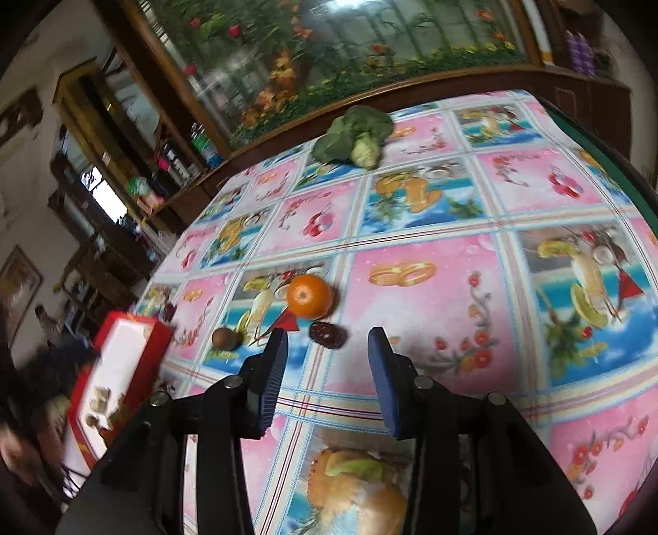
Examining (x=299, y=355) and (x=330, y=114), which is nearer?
(x=299, y=355)

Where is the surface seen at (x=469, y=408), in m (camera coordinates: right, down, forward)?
(0.048, 0.046, 0.066)

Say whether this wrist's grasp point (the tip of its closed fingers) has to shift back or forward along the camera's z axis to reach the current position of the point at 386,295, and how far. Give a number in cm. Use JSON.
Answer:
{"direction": "forward", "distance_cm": 5.8}

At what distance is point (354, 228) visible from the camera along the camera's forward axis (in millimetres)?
260

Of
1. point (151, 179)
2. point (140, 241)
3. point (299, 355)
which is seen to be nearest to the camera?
point (299, 355)

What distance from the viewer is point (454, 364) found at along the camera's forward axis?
130 millimetres

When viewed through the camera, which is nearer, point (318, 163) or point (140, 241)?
point (318, 163)

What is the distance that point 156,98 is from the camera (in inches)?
41.56

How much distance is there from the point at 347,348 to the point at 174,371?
213mm

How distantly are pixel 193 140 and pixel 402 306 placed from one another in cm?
159.2

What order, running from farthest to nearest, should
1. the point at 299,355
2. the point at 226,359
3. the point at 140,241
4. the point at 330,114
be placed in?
the point at 140,241, the point at 330,114, the point at 226,359, the point at 299,355

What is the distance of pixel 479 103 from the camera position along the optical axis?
1.005 feet

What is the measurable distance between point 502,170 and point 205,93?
5.193 ft

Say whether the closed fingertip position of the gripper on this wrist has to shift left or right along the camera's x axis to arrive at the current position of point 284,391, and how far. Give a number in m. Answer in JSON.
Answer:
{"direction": "left", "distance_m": 0.032}

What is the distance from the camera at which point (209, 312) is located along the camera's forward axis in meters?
0.283

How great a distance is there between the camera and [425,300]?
0.169 meters

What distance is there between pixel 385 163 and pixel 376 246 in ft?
0.563

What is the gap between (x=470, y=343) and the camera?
0.133 m

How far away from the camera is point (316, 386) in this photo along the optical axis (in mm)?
163

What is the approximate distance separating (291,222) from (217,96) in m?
1.372

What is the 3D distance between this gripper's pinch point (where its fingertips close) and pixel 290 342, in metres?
0.079

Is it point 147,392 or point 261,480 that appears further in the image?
point 147,392

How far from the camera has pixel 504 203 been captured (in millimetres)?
187

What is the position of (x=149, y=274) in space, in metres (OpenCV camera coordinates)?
(-2.710, 0.040, 3.208)

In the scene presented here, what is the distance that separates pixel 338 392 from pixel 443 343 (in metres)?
0.075

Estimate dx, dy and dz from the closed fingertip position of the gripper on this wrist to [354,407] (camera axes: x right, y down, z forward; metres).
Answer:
(0.016, 0.048, 0.012)

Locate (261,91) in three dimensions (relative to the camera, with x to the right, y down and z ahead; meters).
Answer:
(-0.343, -0.953, 1.063)
